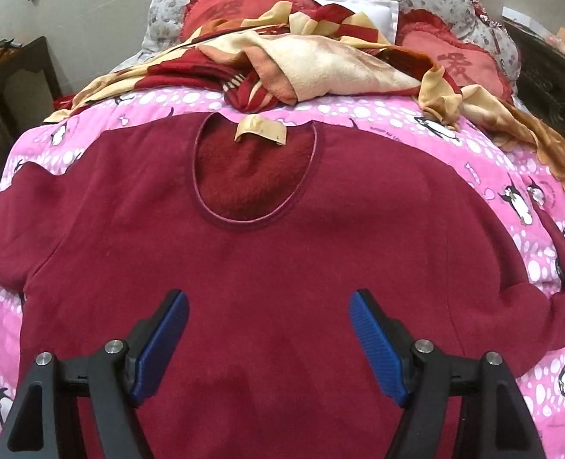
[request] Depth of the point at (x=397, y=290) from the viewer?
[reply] The point at (x=397, y=290) has a depth from the camera of 0.158 meters.
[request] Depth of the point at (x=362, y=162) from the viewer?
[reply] The point at (x=362, y=162) has a depth from the camera of 0.186 meters.
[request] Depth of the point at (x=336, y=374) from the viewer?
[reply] The point at (x=336, y=374) has a depth from the camera of 0.136 meters.
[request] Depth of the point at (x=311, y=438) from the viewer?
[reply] The point at (x=311, y=438) has a depth from the camera of 0.117 meters.
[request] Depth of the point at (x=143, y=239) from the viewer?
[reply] The point at (x=143, y=239) has a depth from the camera of 0.182 meters.
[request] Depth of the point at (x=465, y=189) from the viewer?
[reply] The point at (x=465, y=189) has a depth from the camera of 0.171 meters.
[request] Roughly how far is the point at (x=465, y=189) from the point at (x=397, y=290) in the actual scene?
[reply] The distance from the point at (x=465, y=189) to the point at (x=397, y=290) is 0.099 meters.
